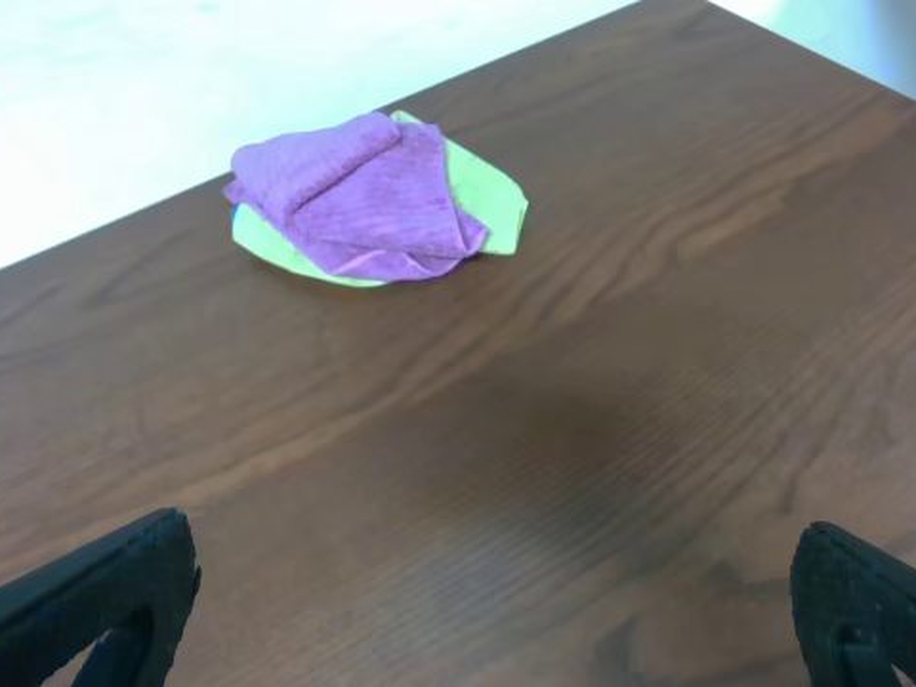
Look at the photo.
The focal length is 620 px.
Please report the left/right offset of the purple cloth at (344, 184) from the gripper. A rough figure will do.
It comes to 11 centimeters left.

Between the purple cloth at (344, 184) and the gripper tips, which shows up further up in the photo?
The purple cloth at (344, 184) is further up in the photo.

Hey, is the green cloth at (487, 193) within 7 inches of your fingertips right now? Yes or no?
no

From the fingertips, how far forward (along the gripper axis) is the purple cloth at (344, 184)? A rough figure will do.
Estimated 39 centimeters.

